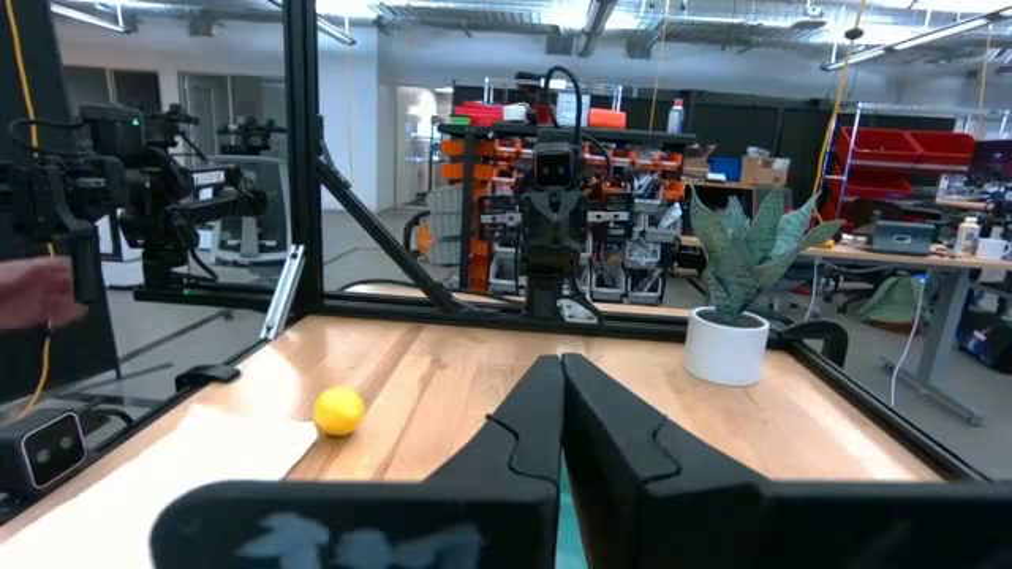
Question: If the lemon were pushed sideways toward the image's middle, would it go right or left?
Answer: Right.

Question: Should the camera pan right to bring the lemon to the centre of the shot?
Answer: No.

